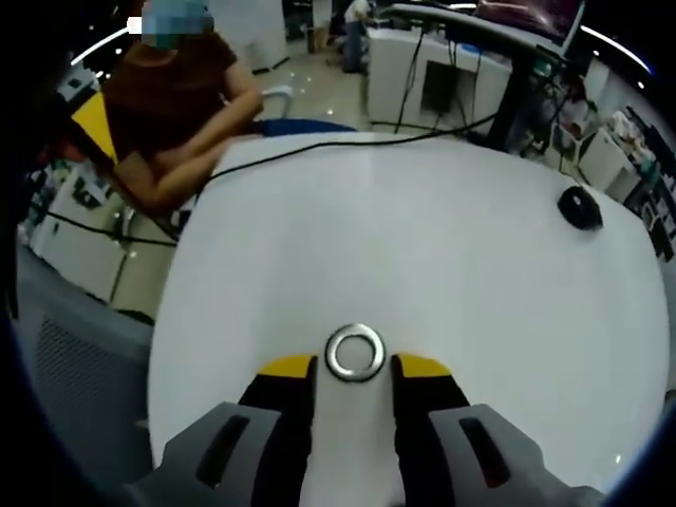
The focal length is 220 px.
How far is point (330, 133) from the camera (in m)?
0.230
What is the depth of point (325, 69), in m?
2.709
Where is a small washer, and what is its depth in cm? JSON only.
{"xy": [360, 332], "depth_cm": 12.7}
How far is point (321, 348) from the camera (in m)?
0.127
